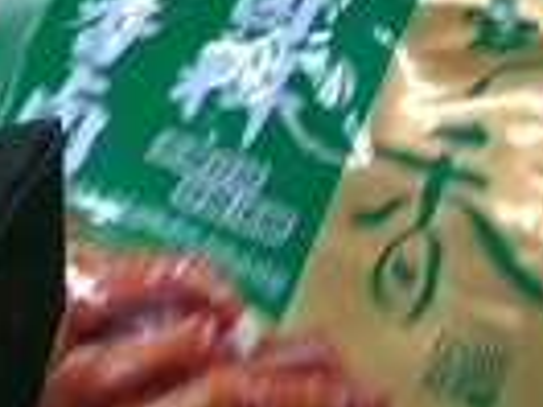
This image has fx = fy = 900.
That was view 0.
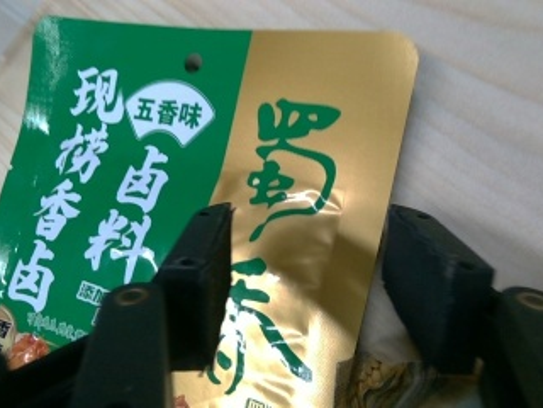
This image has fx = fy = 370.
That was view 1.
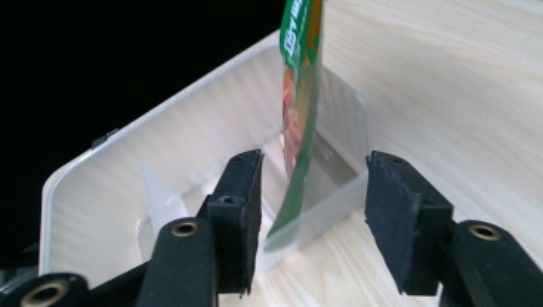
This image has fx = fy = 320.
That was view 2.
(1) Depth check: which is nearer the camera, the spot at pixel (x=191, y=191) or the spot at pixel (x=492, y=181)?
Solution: the spot at pixel (x=492, y=181)
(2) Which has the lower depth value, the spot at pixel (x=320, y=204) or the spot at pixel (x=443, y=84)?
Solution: the spot at pixel (x=320, y=204)
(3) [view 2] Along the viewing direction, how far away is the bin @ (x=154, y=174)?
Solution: roughly 31.2 centimeters
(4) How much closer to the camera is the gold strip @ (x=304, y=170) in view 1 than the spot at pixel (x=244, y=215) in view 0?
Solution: 7.2 centimeters
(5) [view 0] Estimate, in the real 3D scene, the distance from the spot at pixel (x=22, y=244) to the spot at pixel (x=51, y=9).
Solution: roughly 15.3 centimeters
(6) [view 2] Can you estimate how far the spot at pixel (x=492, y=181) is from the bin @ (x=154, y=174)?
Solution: roughly 28.9 centimeters
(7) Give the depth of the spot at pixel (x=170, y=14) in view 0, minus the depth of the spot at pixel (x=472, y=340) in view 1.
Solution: 14.2 centimeters
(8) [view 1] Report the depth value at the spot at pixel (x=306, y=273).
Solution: roughly 11.5 centimeters
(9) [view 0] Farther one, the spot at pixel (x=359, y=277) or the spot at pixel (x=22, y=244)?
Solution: the spot at pixel (x=359, y=277)
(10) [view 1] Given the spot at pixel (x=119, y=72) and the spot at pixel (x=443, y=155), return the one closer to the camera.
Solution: the spot at pixel (x=443, y=155)
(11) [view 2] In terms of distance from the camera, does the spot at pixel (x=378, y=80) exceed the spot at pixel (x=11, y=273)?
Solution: nope
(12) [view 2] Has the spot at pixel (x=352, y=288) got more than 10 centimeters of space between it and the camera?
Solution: yep
